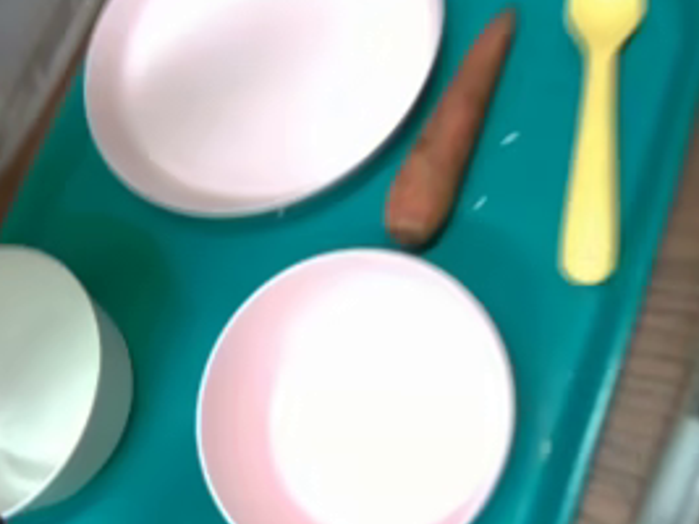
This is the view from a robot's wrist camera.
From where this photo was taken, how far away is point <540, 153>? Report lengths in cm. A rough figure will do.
about 37 cm
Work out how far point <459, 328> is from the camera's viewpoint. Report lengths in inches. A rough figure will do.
about 13 in
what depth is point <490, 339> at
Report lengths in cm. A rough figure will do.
about 31 cm
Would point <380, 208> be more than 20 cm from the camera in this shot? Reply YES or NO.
YES
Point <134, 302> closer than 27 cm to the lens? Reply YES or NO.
NO
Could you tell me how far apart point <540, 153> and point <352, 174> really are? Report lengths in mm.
about 85 mm
